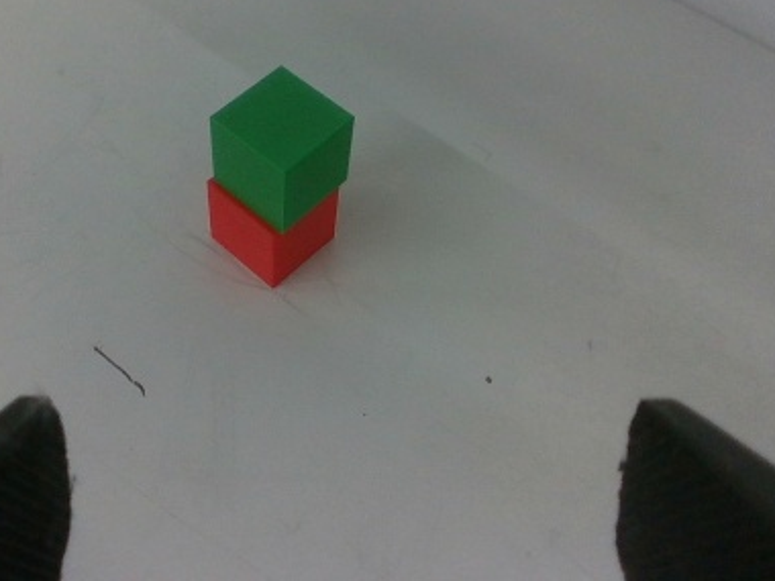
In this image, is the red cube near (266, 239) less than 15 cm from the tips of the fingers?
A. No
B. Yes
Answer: A
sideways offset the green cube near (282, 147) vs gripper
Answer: left by 1.6 cm
